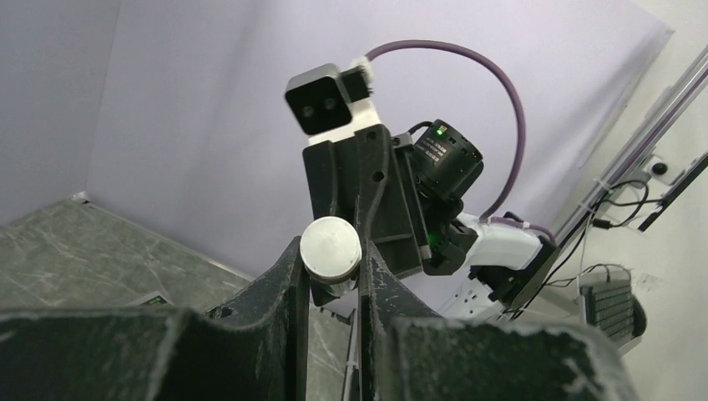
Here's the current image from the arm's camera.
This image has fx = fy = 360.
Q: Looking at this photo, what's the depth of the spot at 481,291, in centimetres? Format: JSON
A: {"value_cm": 56.0}
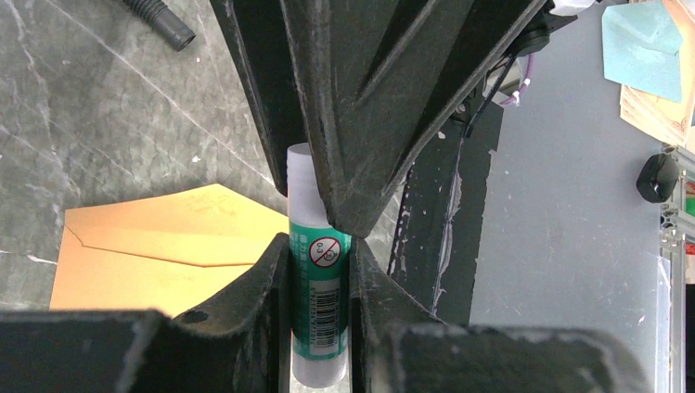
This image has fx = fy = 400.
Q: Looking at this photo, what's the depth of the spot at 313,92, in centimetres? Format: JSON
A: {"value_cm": 8.3}
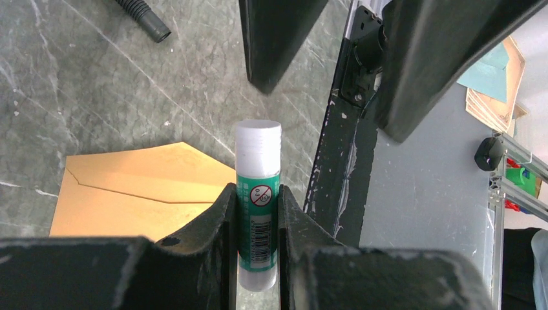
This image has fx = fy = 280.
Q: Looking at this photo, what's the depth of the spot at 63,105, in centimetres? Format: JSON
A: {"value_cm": 30.2}
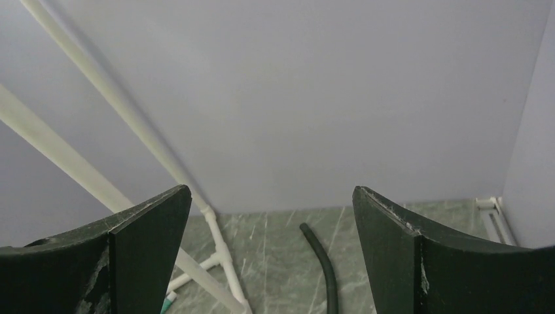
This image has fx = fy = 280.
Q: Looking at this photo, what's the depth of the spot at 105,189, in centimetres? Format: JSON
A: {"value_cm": 37.0}
